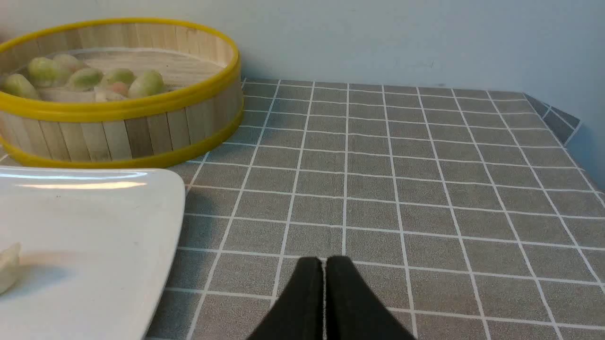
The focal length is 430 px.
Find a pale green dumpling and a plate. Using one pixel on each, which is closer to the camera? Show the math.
Pale green dumpling: pixel (148, 85), depth ≈ 43.3 cm
Plate: pixel (93, 220), depth ≈ 33.6 cm
Comparison: 33.6 < 43.3
Answer: plate
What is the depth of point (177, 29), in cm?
51.8
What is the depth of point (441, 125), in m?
0.489
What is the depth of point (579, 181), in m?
0.399
